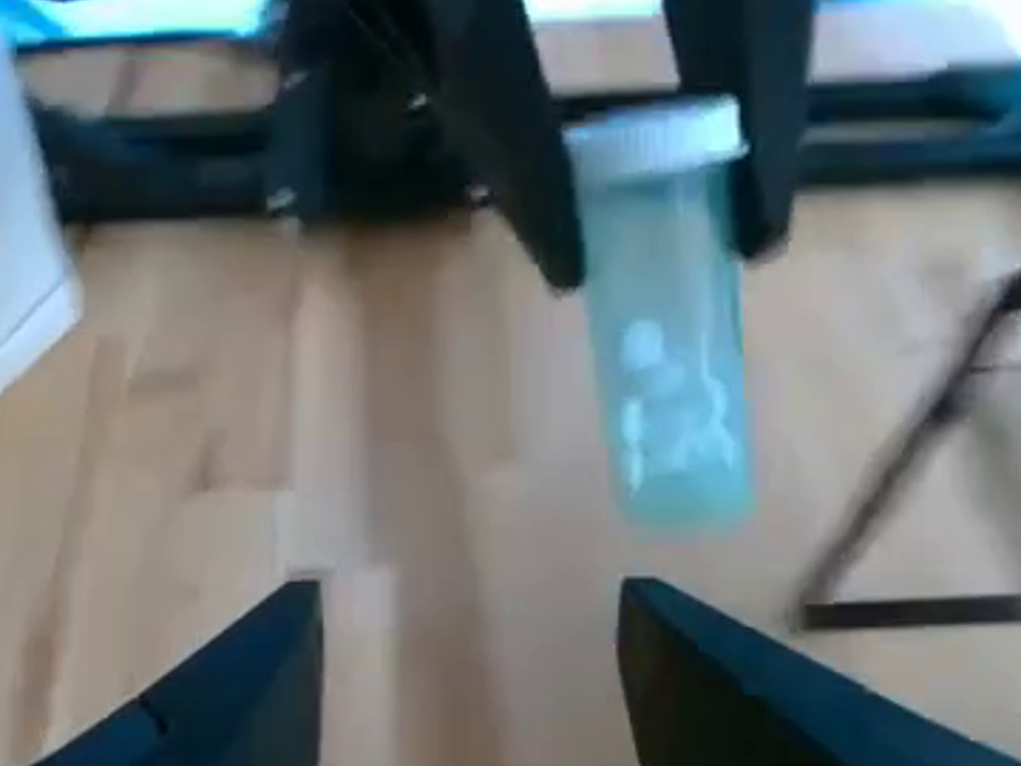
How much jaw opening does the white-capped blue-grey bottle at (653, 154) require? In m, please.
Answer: Approx. 0.020 meters
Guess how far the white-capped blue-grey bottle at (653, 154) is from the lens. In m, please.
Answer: Approx. 0.113 meters
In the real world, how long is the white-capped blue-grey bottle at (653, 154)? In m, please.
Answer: Approx. 0.056 meters
